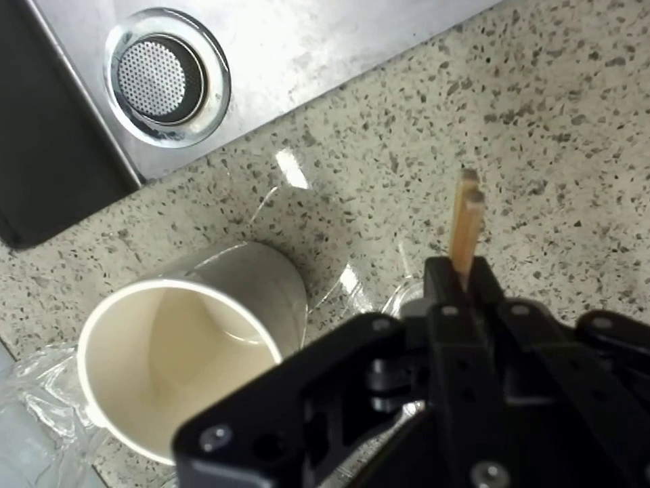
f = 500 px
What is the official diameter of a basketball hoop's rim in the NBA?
The rim of an NBA basketball hoop has an inside diameter of 18 inches, or about 46 centimetres.
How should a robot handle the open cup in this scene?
It should grip the cup gently and keep it upright so that any contents do not spill.
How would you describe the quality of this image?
Slightly soft, with bright reflections
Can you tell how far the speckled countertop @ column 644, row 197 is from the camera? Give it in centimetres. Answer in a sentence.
The photo places the speckled countertop @ column 644, row 197 at a depth of 24 centimeters.
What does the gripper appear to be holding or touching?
Thin, light-brown sticks
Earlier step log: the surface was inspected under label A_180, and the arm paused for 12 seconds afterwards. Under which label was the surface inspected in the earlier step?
The surface was inspected under label A_180.
